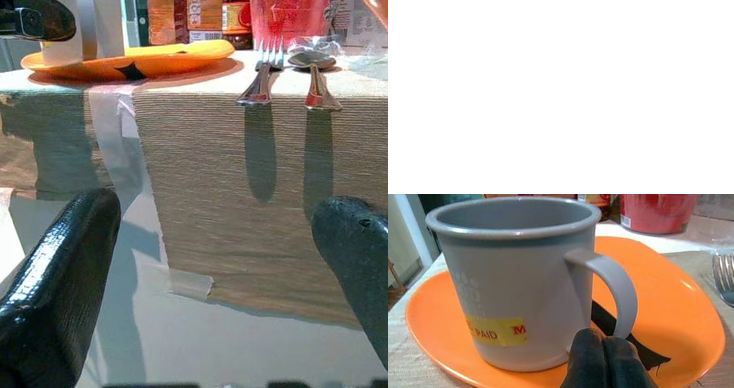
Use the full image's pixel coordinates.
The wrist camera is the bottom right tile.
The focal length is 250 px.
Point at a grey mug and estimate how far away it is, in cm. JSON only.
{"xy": [516, 281], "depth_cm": 11.6}
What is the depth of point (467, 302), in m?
0.13
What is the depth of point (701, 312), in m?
0.18
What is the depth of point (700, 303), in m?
0.19
